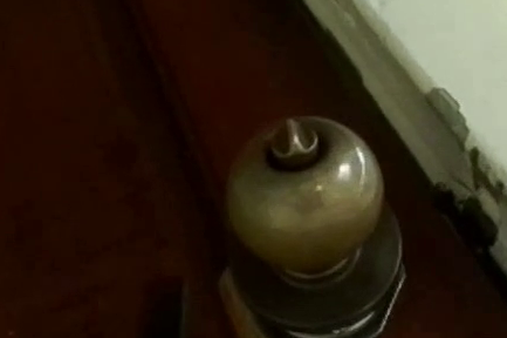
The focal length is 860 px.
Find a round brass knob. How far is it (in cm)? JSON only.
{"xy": [307, 176], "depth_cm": 27.7}
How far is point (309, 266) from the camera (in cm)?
29.4
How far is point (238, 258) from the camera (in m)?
0.32
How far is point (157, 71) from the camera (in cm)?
46.8
